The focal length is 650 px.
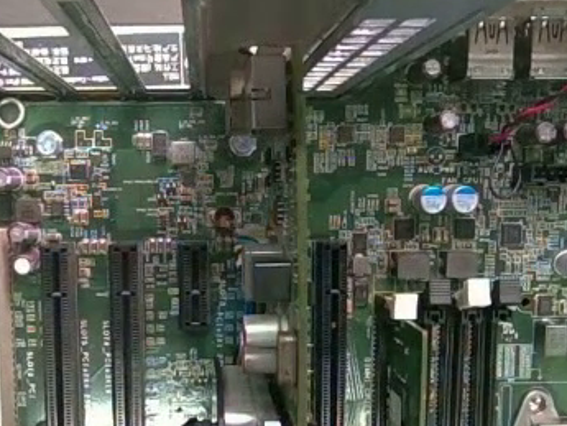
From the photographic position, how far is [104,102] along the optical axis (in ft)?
0.62

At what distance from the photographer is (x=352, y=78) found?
0.540 ft

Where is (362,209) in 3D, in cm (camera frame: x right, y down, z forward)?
(2.4, -0.1, 20.2)

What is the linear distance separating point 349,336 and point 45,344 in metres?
0.09

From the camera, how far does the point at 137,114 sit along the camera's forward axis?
192 mm

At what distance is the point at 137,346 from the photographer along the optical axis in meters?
0.19

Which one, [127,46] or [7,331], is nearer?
[127,46]

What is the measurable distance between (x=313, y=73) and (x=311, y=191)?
55 millimetres

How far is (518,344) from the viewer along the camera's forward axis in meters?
0.21

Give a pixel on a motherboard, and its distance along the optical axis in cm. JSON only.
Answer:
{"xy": [477, 318], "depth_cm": 19.7}

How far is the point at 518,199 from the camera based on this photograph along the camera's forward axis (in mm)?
208

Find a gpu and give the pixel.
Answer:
(253,334)

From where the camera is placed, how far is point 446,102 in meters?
0.20

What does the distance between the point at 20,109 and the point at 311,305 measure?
10.5 cm

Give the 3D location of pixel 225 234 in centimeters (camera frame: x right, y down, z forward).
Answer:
(-1.8, 0.7, 19.7)

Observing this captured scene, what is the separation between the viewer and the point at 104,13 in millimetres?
102

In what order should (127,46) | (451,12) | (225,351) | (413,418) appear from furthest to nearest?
(225,351), (413,418), (127,46), (451,12)

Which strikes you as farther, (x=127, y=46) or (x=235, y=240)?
(x=235, y=240)

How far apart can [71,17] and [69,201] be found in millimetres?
97
